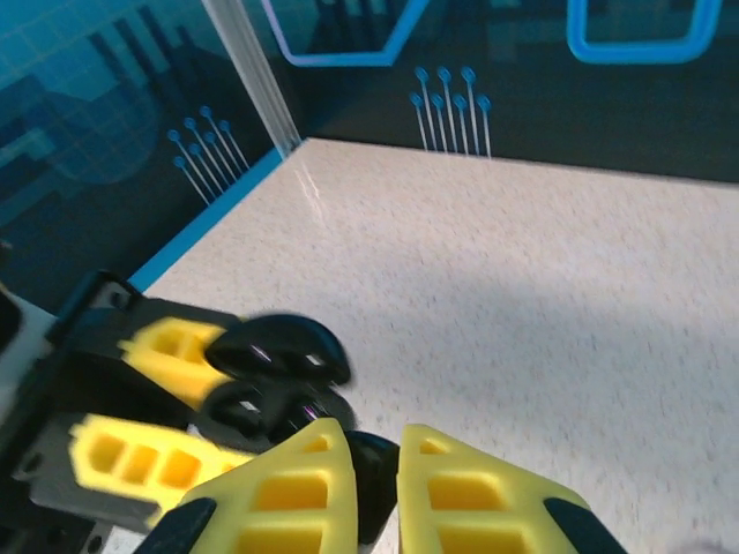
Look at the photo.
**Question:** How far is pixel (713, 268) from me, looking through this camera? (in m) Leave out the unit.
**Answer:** 0.446

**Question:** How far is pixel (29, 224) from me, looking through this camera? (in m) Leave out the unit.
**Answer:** 0.621

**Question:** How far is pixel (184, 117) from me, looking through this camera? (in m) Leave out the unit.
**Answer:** 0.753

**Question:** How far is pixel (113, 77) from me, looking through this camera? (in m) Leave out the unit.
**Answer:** 0.655

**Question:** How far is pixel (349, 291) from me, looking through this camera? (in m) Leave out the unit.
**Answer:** 0.568

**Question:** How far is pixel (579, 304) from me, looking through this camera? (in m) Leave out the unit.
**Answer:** 0.463

